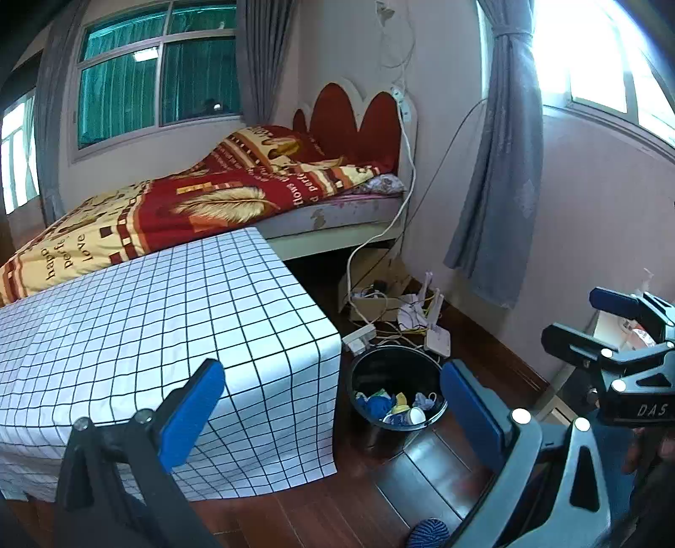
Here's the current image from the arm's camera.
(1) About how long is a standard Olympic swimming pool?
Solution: A standard Olympic swimming pool is 50 metres long.
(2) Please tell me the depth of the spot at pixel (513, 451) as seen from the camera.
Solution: 2.0 inches
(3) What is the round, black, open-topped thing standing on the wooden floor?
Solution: It is a trash bin with some rubbish in it.
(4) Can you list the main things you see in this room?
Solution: Bed, table with cloth, bin, curtains, windows, cables, grippers
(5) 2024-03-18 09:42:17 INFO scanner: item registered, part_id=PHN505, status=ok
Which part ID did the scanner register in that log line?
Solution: The scanner registered part ID PHN505.
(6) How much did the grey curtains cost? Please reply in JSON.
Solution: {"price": null, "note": "The photo can't show what the curtains cost."}
